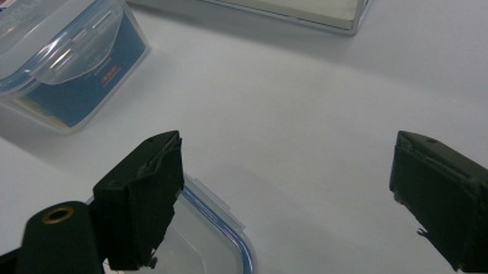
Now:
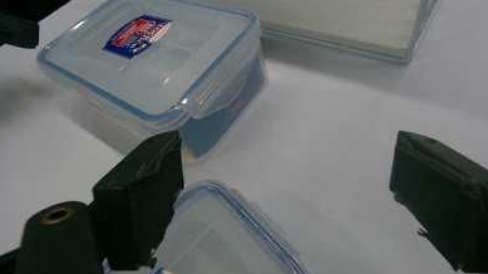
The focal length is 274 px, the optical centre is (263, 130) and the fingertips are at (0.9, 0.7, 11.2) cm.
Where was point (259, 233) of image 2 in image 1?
[200, 208]
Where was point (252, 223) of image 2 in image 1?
[194, 199]
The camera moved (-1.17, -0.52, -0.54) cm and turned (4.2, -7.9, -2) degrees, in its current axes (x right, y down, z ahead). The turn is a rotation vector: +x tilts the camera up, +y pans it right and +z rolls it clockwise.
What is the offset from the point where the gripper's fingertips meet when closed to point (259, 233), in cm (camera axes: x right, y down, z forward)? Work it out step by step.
Same point in image 1: (200, 208)
Lens distortion: small
Without the rotation = (200, 208) rotated by (-4.2, 7.9, 2) degrees = (235, 227)
Parallax in x = 235 - 259 = -24 px
Pixels from centre = 235 - 263 = -28 px
Depth = (focal length × move right - pixels from centre × move ahead) / parallax = (274 × (-1.17) - (-28) × (-0.54)) / (-24) = (-320.58 - 15.12) / (-24) = -335.7 / (-24) = 14.0 cm
Right of the camera = (x - centre x) × depth / focal length = (259 - 263) × 14.0 / 274 = -0.2 cm
Down from the camera = (y - centre y) × depth / focal length = (233 - 130) × 14.0 / 274 = 5.3 cm
From the fingertips = (right, down, depth) - fingertips = (-0.2, 5.3, 14.0) - (0.9, 0.7, 11.2) = (-1.1, 4.6, 2.8) cm
Is that point where the fingertips would close? no
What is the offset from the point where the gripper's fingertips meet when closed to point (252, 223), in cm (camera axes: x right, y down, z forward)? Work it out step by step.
Same point in image 1: (194, 199)
Lens distortion: small
Without the rotation = (194, 199) rotated by (-4.2, 7.9, 2) degrees = (229, 217)
Parallax in x = 229 - 252 = -23 px
Pixels from centre = 229 - 263 = -34 px
Depth = (focal length × move right - pixels from centre × move ahead) / parallax = (274 × (-1.17) - (-34) × (-0.54)) / (-23) = (-320.58 - 18.36) / (-23) = -338.94 / (-23) = 14.7 cm
Right of the camera = (x - centre x) × depth / focal length = (252 - 263) × 14.7 / 274 = -0.6 cm
Down from the camera = (y - centre y) × depth / focal length = (223 - 130) × 14.7 / 274 = 5.0 cm
From the fingertips = (right, down, depth) - fingertips = (-0.6, 5.0, 14.7) - (0.9, 0.7, 11.2) = (-1.5, 4.3, 3.5) cm
Is that point where the fingertips would close? no
